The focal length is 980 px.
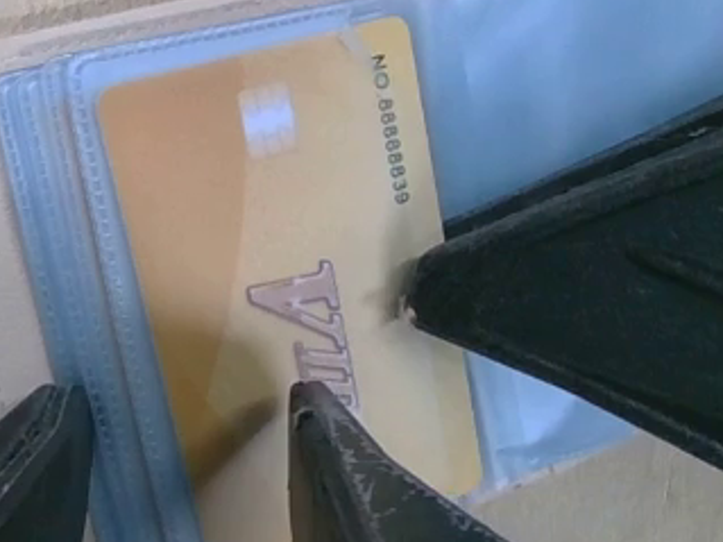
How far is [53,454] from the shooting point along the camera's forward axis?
4.33 inches

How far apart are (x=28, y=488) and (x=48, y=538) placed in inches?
0.57

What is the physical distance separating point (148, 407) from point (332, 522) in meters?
0.064

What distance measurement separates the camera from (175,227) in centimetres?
14.5

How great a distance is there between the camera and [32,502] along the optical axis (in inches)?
3.88

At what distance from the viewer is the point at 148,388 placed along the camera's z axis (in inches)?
5.80

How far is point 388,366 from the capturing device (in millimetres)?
168

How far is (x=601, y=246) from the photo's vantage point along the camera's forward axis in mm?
150

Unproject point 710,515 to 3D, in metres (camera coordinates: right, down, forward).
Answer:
(0.079, 0.056, 0.236)

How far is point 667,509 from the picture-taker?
0.229m

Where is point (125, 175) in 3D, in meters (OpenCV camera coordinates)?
(-0.035, -0.014, 0.140)

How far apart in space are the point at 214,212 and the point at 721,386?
7.9 centimetres

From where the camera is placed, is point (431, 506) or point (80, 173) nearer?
point (431, 506)

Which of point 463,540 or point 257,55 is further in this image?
point 257,55

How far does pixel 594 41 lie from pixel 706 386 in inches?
2.58

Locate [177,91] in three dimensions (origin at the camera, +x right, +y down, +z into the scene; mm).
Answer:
(-28, -27, 143)

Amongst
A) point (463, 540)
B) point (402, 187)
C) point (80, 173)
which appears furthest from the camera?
point (402, 187)

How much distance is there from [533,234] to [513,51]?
0.038 meters

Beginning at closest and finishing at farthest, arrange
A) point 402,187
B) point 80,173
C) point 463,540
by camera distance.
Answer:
point 463,540 → point 80,173 → point 402,187

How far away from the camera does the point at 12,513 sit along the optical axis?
9.0 centimetres

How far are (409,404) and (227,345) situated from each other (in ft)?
0.121

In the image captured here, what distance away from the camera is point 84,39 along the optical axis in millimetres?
144

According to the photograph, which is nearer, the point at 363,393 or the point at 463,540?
the point at 463,540
